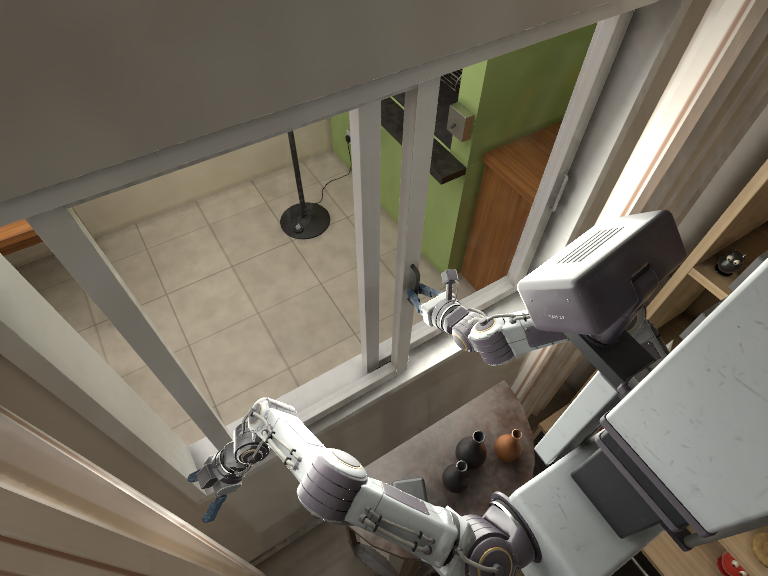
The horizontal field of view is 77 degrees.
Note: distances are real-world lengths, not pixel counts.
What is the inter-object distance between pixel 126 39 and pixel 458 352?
1236 mm

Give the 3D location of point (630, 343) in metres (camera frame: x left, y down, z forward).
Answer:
(-0.318, 0.072, 0.621)

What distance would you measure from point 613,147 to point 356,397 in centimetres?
91.2

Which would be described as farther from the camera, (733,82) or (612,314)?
(733,82)

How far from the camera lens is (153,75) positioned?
1.459ft

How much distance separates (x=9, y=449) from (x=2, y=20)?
0.470m

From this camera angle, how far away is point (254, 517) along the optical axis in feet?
5.182

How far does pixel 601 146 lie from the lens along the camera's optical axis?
3.602 feet

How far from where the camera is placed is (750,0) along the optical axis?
68.3 centimetres

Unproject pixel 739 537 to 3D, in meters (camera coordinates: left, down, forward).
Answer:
(-1.091, 0.766, 1.477)

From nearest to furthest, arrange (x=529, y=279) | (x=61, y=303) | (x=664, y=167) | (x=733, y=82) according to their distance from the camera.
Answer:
(x=529, y=279), (x=733, y=82), (x=664, y=167), (x=61, y=303)

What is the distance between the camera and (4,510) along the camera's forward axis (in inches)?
24.55

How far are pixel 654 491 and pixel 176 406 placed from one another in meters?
2.298

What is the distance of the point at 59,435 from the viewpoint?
0.762 meters

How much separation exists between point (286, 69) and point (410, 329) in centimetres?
82.7

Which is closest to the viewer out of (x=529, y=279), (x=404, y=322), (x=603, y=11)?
(x=529, y=279)

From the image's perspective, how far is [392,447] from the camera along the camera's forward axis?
6.209ft

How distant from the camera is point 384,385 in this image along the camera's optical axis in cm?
140.8

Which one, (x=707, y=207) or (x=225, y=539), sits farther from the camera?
(x=225, y=539)

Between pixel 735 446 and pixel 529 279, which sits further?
pixel 529 279

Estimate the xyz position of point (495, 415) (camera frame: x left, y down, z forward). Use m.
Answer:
(-0.307, 0.352, 1.327)

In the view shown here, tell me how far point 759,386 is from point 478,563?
1.601ft

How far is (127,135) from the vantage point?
47.0cm
